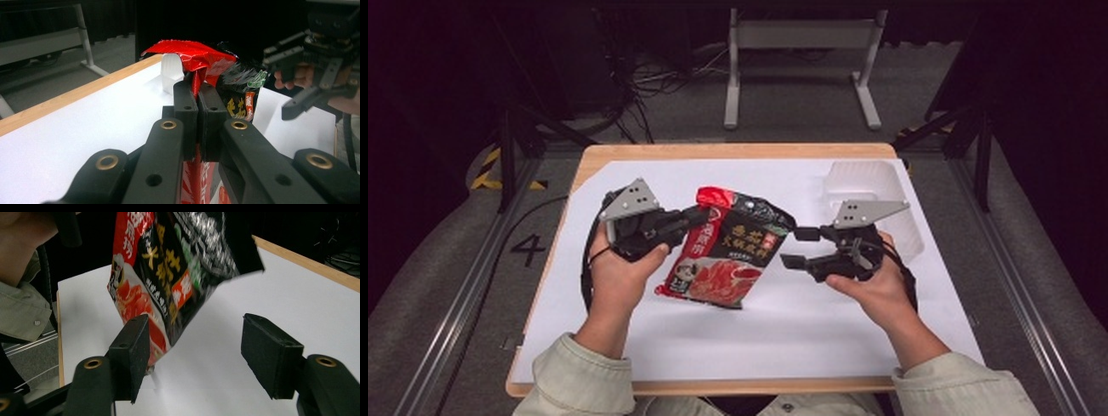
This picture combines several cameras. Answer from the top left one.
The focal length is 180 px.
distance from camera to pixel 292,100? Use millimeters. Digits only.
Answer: 180
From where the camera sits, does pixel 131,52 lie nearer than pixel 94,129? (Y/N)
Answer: N
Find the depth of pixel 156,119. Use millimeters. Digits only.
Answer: 400
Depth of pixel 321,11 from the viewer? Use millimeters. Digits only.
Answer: 201
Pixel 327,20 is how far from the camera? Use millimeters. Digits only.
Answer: 201
